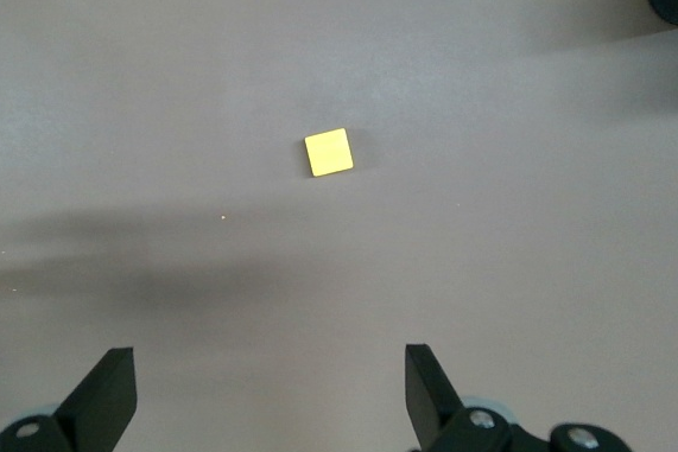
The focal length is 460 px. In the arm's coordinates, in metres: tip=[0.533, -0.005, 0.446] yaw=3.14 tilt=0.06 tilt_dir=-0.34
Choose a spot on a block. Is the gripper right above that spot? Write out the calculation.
Block: at (328, 153)
Where the gripper would land: (308, 199)
Offset right in the picture ~ 0.027 m
Offset up in the picture ~ 0.061 m
Picture right, in the arm's axes = (cos(yaw), sin(yaw)) = (cos(3.14), sin(3.14)) = (-1.000, 0.002)
Picture up, in the arm's axes = (-sin(yaw), cos(yaw)) = (-0.002, -1.000)
Move = offset right * picture right + offset up * picture up = 0.027 * (-1.000, 0.002) + 0.061 * (-0.002, -1.000) = (-0.027, -0.061) m
Goal = tip + move = (0.533, -0.005) + (-0.027, -0.061) = (0.506, -0.066) m
Distance to move = sqrt((-0.027)**2 + (-0.061)**2) = 0.067 m
Lined up (within 0.02 m)? 0.067 >= 0.02, so no
